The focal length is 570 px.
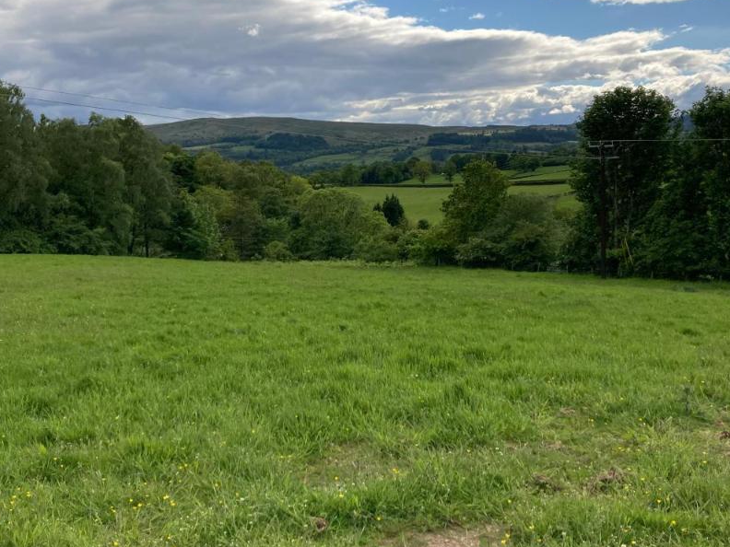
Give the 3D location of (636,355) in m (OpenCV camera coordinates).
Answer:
(5.01, 1.50, 10.61)

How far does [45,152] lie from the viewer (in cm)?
5641

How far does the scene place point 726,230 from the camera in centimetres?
3529

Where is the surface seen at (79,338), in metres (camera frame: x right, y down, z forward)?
(-5.92, 1.32, 12.17)

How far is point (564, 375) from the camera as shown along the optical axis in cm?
919

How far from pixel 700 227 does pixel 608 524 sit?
125 feet

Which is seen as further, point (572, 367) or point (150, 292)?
point (150, 292)

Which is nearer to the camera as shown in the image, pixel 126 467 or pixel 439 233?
pixel 126 467

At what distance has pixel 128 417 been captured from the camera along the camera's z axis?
290 inches

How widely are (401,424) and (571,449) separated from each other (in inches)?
77.2

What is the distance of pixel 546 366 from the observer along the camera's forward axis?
9.54 meters

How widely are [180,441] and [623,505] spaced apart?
450cm

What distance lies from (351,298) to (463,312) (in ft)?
14.3

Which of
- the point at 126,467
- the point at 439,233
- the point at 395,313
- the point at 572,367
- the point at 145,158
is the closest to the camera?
the point at 126,467

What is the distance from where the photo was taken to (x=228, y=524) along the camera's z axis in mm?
4875

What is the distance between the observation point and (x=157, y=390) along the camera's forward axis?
27.6 feet

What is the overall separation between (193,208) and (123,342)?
60.8m

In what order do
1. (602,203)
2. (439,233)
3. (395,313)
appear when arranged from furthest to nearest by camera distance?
(439,233) > (602,203) > (395,313)

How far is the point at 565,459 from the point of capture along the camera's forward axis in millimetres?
6162

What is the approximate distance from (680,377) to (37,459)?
29.4 feet

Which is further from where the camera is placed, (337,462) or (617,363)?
(617,363)

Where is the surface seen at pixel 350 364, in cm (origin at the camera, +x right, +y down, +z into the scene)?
(-23, 151, 983)

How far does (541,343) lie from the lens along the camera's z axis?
11536 millimetres
